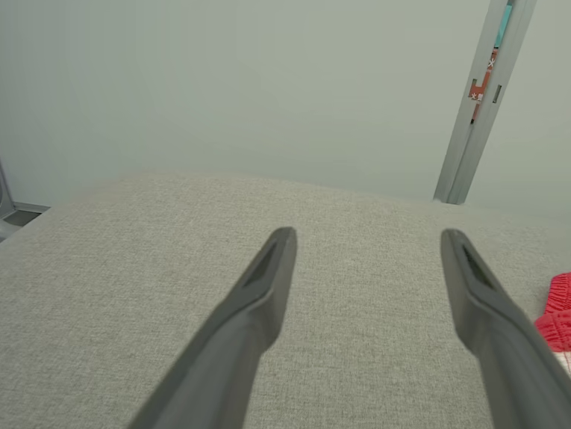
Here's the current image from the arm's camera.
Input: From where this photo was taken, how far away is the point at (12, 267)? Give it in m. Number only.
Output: 0.329
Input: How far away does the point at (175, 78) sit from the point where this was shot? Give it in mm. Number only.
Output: 757
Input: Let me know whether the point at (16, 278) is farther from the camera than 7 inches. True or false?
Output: True.
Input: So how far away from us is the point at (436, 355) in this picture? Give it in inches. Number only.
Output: 9.4
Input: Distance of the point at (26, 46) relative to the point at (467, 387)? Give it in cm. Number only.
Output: 93.6
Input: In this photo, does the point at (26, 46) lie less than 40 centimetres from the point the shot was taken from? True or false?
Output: False.
